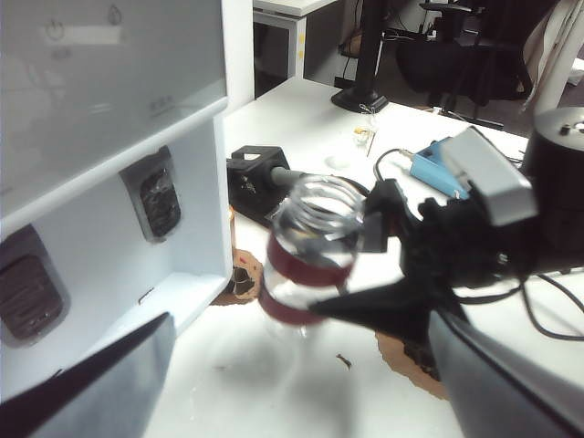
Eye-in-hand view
Wider than 3 centimeters? I mean the bottle. True or false?

True

how long is the thing, the bottle
(Unit: centimetres) Number only.

10.4

